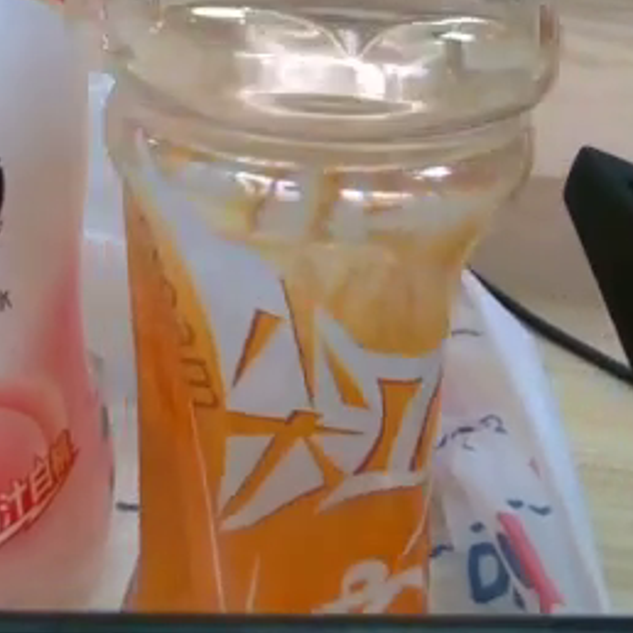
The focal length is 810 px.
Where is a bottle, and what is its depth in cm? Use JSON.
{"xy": [329, 15], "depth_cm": 9.8}
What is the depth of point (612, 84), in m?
0.427
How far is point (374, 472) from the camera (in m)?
0.122
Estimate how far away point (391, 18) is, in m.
0.098
